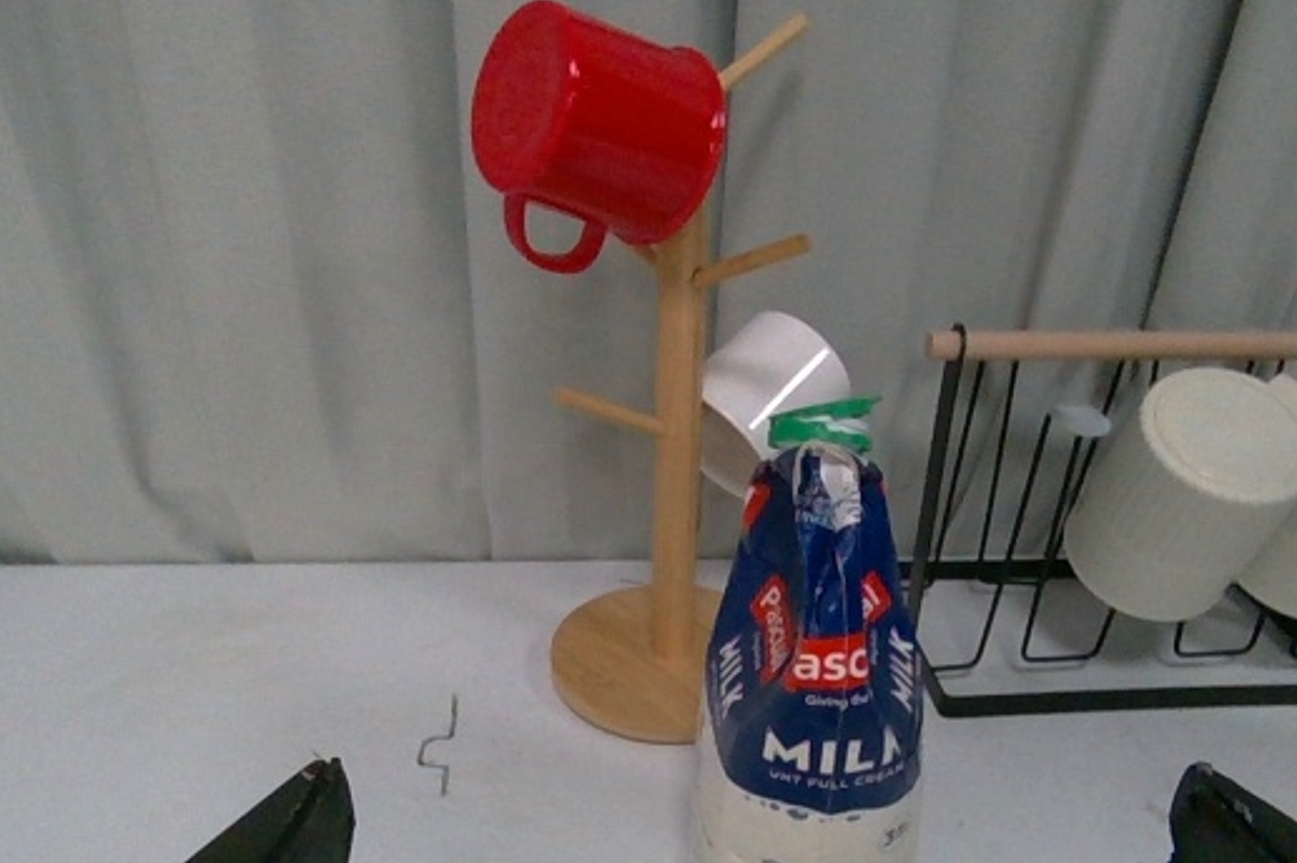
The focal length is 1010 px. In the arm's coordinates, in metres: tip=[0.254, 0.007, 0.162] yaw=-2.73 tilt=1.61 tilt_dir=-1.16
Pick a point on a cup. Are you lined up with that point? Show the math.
Cup: at (598, 124)
Spot straight below the gripper: below the picture
Offset right in the picture ~ -0.027 m
Offset up in the picture ~ 0.290 m
Picture right, in the arm's axes = (cos(yaw), sin(yaw)) = (cos(-2.73), sin(-2.73)) = (-0.916, -0.400)
Picture up, in the arm's axes = (-sin(yaw), cos(yaw)) = (0.400, -0.916)
Move = offset right * picture right + offset up * picture up = -0.027 * (-0.916, -0.400) + 0.290 * (0.400, -0.916) = (0.141, -0.255) m
Target = tip + move = (0.254, 0.007) + (0.141, -0.255) = (0.395, -0.248) m
Length of the move = sqrt(0.141**2 + (-0.255)**2) = 0.291 m
Lined up (within 0.02 m)? 0.291 >= 0.02, so no
